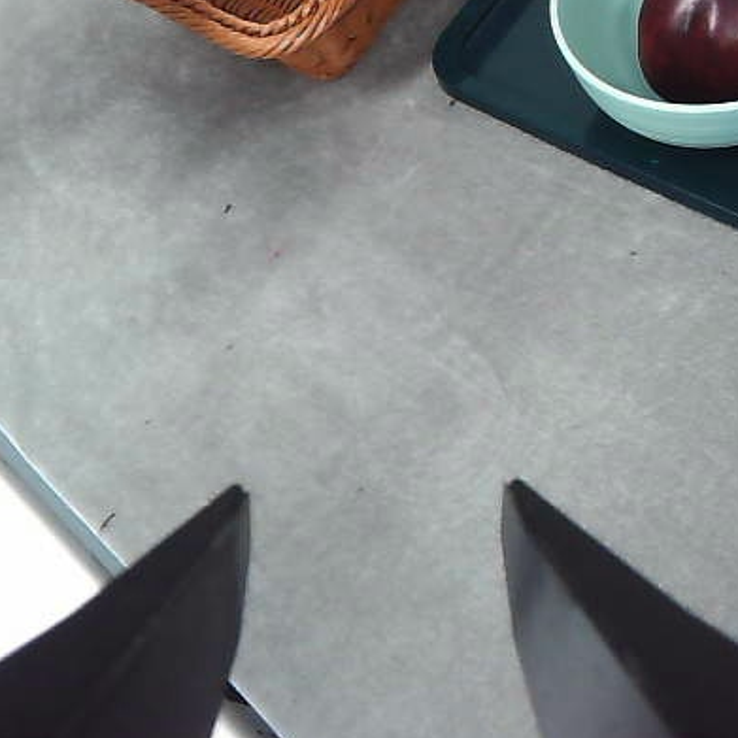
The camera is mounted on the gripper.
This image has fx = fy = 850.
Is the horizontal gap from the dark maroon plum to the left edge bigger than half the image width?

Yes

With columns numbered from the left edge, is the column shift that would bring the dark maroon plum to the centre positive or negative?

Negative

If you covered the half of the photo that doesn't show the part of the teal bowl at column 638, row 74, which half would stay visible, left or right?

Right

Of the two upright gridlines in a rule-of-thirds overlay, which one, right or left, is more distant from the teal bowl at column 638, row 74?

Left

